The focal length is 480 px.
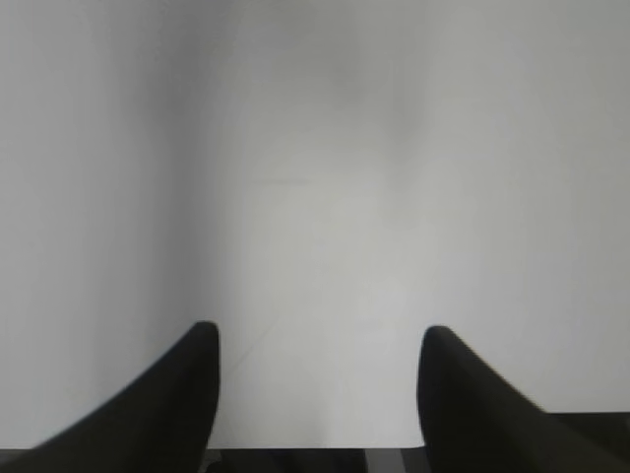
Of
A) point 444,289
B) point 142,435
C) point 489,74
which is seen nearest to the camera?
point 142,435

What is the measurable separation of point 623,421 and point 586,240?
0.12 metres

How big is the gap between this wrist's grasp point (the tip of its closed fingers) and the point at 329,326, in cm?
17.8

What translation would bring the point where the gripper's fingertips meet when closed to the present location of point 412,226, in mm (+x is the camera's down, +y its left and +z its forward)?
(-28, -55, 161)

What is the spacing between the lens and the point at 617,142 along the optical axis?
26.8 cm

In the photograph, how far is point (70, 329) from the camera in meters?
0.30

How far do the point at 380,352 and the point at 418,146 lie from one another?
0.13m

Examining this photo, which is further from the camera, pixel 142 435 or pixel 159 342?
pixel 159 342

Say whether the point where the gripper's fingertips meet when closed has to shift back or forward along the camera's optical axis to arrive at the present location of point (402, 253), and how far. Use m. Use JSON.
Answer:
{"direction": "forward", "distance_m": 0.164}

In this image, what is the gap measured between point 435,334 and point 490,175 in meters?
0.18

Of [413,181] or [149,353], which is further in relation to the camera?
[149,353]

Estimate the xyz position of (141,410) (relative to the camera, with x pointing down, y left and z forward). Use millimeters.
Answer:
(31, 28, 80)

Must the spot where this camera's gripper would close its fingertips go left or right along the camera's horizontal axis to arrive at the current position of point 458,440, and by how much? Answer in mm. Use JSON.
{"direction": "right", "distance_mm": 25}

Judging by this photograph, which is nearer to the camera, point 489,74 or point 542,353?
point 489,74

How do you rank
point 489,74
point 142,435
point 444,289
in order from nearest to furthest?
point 142,435 < point 489,74 < point 444,289

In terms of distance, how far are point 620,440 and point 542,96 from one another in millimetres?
221

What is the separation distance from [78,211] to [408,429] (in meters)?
0.24

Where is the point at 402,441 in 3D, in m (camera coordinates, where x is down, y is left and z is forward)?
(0.140, -0.055, 0.308)

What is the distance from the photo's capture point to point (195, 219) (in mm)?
285

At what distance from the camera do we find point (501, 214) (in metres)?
0.28

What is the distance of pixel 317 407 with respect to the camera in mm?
306

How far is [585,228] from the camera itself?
27.8cm

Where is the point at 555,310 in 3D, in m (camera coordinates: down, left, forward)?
(0.053, -0.142, 0.288)

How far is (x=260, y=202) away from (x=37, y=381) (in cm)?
18.4

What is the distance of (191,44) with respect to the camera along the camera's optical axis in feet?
0.87

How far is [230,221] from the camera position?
0.28 metres

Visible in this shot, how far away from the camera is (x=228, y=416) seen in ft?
1.02
